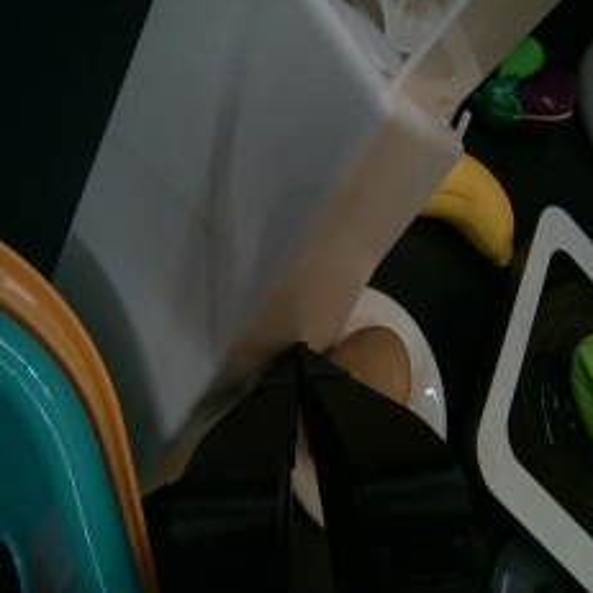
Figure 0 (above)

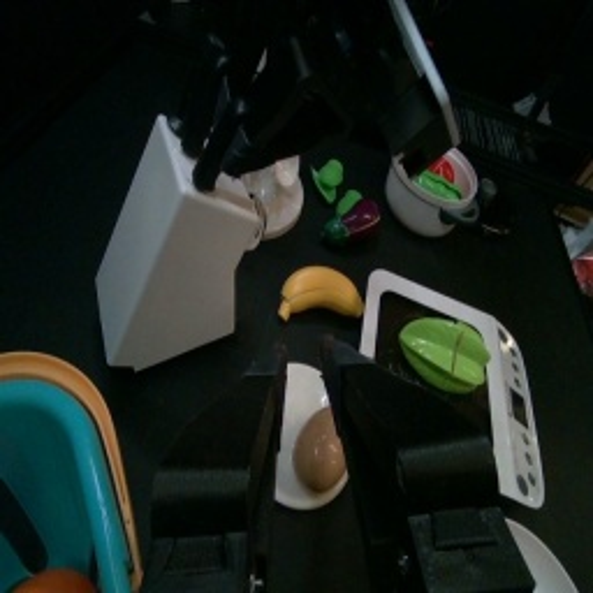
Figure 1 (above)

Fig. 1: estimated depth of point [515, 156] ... 23 inches
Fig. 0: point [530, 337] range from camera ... 9 inches
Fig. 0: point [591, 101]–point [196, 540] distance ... 15 inches
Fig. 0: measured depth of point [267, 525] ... 3 inches
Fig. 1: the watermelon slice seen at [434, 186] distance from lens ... 17 inches
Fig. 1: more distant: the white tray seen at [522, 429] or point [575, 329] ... Point [575, 329]
